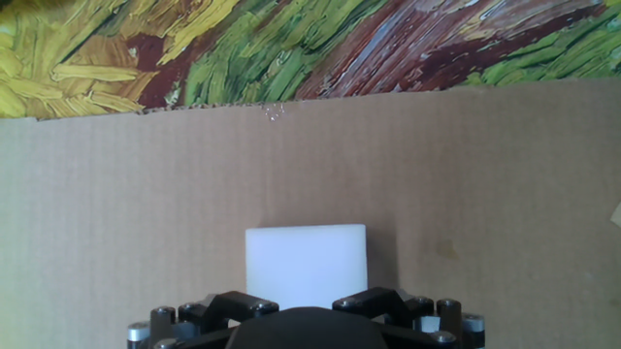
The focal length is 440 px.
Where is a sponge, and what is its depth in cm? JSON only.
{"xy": [306, 257], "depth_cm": 24.1}
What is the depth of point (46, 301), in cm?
27.5
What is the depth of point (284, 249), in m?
0.24
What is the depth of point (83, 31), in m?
0.30
